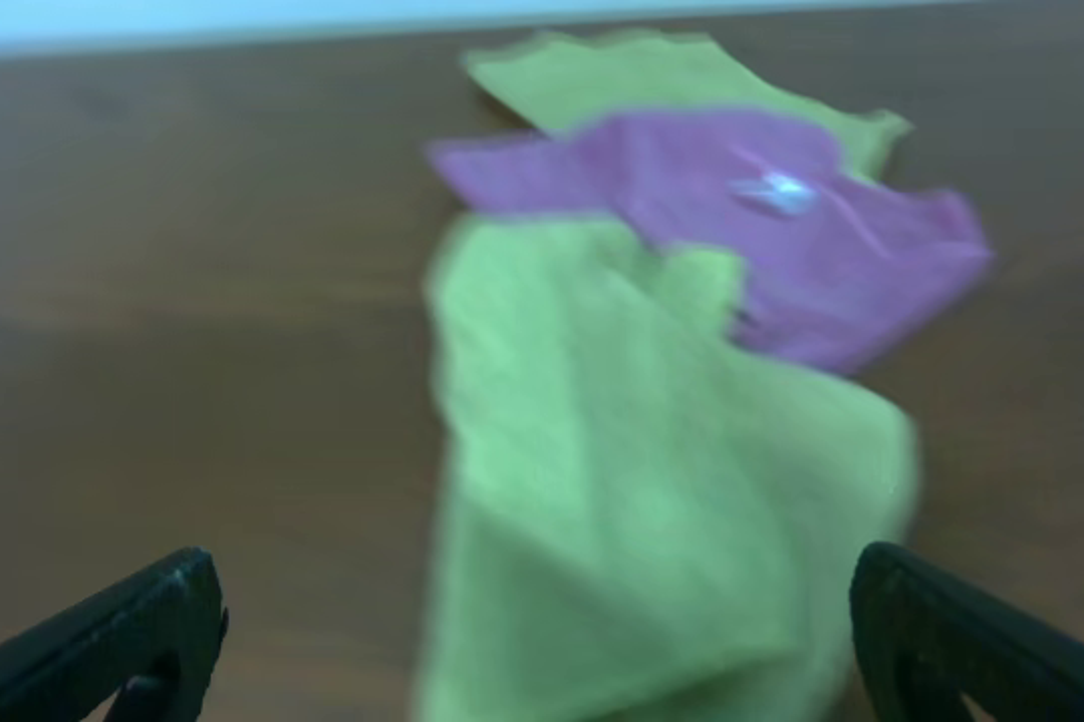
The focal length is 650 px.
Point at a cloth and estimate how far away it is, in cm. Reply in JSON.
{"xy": [565, 79], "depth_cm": 43.7}
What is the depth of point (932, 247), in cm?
32.0
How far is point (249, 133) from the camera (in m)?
0.445
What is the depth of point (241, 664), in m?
0.214
